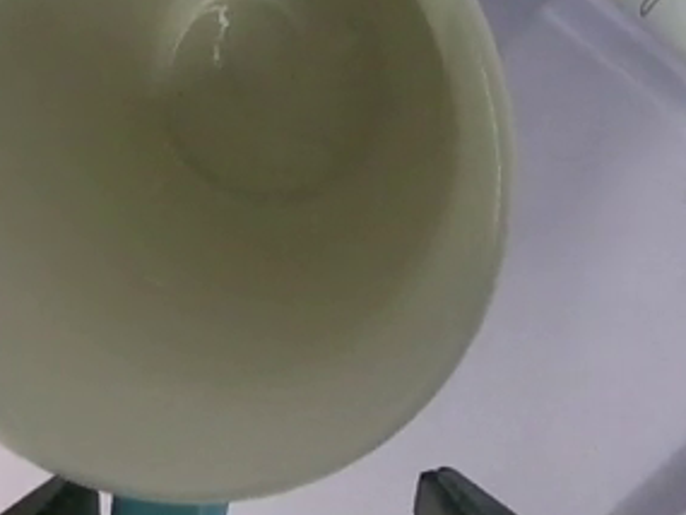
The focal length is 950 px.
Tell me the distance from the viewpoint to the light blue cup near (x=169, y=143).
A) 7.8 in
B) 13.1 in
A
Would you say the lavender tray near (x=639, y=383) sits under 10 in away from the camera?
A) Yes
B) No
A
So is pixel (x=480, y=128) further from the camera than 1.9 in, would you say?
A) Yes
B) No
A
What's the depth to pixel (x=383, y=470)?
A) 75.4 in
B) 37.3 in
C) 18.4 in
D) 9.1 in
D
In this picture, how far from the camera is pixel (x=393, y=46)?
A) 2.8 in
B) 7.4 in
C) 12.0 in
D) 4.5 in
B
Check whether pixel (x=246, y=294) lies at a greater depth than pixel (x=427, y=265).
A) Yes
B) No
A
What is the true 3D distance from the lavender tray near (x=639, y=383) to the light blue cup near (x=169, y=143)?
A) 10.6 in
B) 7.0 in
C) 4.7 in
C
